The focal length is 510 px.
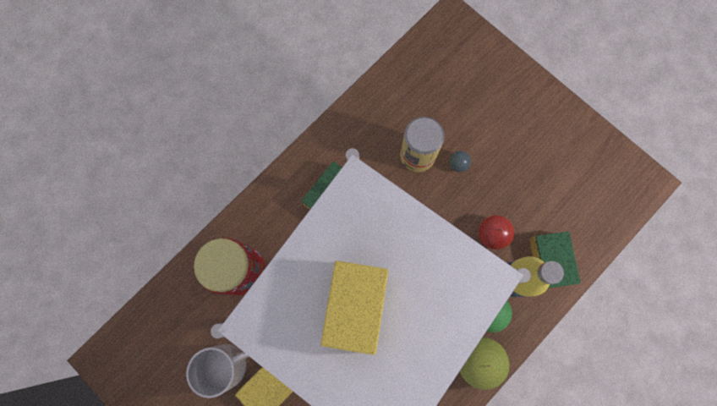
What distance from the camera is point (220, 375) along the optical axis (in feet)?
2.91

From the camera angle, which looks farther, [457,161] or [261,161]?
[261,161]

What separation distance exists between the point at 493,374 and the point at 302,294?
37.0cm

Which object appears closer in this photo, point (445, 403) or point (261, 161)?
point (445, 403)

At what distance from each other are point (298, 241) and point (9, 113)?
1.74 meters

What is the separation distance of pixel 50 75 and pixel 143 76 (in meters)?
0.35

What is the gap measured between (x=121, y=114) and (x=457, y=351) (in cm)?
165.0

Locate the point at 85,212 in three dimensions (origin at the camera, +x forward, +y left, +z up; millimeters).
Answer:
(1777, 952, -34)

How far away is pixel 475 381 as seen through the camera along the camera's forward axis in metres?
0.82

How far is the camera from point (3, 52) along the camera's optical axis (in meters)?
1.90

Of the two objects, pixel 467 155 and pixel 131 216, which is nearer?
pixel 467 155

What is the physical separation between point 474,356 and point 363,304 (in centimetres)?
31.6

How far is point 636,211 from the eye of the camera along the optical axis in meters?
0.93

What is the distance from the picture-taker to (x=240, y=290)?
0.83m

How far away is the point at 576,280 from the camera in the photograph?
87.2cm

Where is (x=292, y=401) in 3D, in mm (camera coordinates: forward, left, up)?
(880, 113, -343)

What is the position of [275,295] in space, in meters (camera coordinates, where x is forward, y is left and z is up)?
(0.636, 0.104, -0.116)

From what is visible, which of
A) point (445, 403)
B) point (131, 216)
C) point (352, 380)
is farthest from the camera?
point (131, 216)

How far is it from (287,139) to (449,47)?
922 millimetres

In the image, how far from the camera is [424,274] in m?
0.64

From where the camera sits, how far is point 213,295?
91.8 cm

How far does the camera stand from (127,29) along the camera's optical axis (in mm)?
1913

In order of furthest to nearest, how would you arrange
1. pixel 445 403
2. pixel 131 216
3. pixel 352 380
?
pixel 131 216 > pixel 445 403 > pixel 352 380
